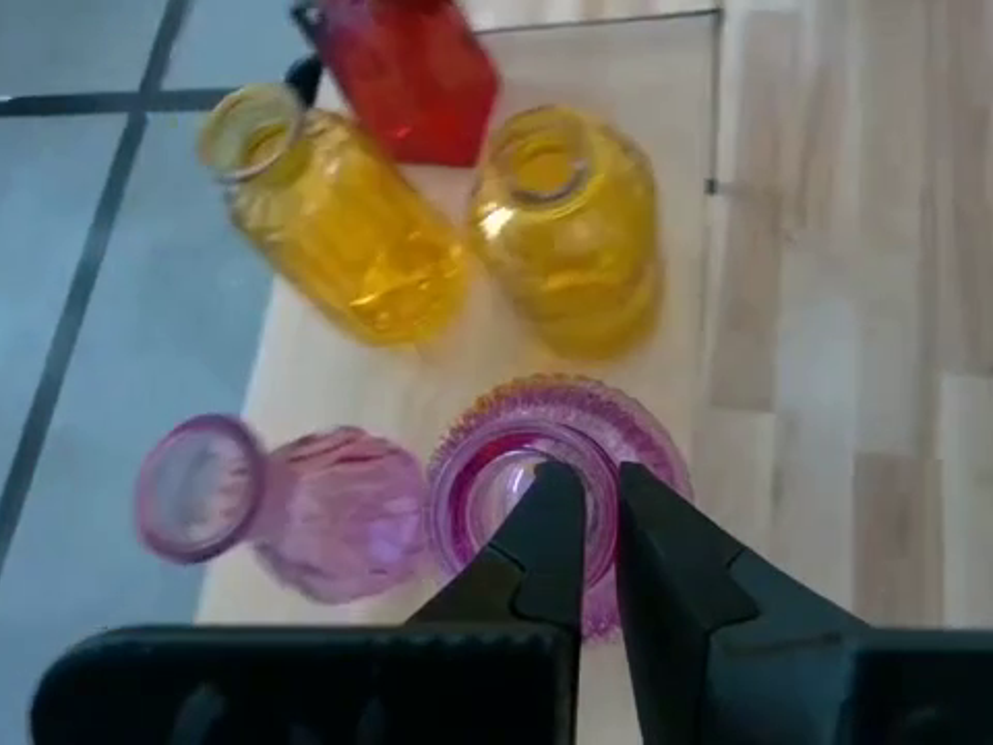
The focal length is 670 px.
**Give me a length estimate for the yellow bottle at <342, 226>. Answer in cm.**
About 11.5 centimeters.

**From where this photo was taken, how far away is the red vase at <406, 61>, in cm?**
Its depth is about 26.3 centimeters.

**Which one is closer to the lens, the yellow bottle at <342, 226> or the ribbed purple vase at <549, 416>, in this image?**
The nearer one is the ribbed purple vase.

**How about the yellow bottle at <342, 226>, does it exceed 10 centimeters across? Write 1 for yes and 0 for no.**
0

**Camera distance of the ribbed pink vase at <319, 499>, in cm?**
Depth: 21.5 centimeters.

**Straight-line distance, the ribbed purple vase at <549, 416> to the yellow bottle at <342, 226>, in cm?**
Best guess: 13.5 centimeters.

